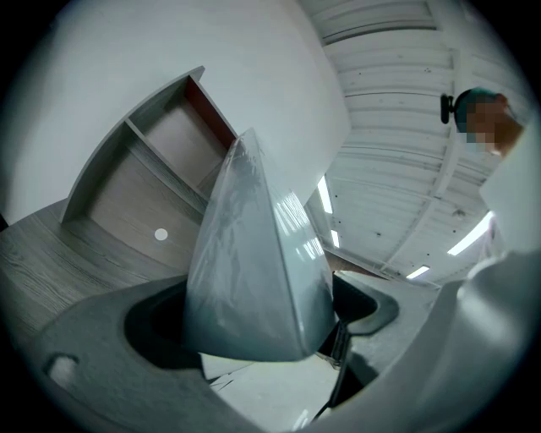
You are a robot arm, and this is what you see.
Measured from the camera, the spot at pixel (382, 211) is 7 ft away.
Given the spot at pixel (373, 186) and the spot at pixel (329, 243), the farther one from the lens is the spot at pixel (329, 243).
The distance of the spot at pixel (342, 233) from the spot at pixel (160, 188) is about 15 ft.
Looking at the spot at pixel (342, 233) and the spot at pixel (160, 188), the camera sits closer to the spot at pixel (160, 188).
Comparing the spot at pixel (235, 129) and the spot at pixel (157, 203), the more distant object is the spot at pixel (235, 129).
